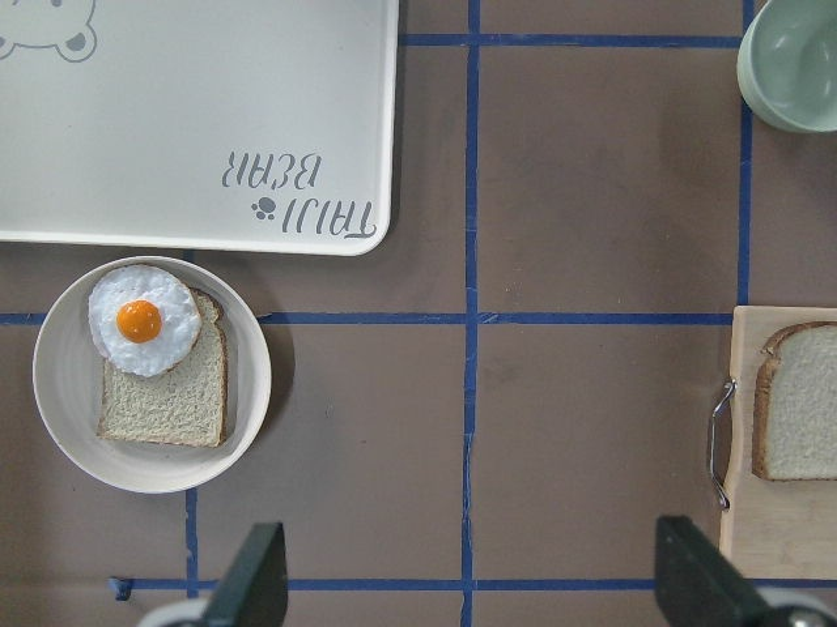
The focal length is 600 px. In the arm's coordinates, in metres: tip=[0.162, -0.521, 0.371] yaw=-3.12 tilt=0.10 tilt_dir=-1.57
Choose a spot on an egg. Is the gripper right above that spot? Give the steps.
Egg: pixel (144, 316)
Where the gripper would land: (436, 383)
Gap right in the picture ≈ -0.236 m
Gap up in the picture ≈ 0.062 m
Picture right, in the arm's axes = (cos(yaw), sin(yaw)) = (cos(-3.12), sin(-3.12)) = (-1.000, -0.022)
Picture up, in the arm's axes = (-sin(yaw), cos(yaw)) = (0.022, -1.000)
Move = gap right × picture right + gap up × picture up = -0.236 × (-1.000, -0.022) + 0.062 × (0.022, -1.000) = (0.237, -0.057) m
Target = tip + move = (0.162, -0.521) + (0.237, -0.057) = (0.399, -0.578) m
Length of the move = √(0.237² + (-0.057)²) = 0.244 m
Lined up (within 0.02 m)? 0.244 ≥ 0.02, so no
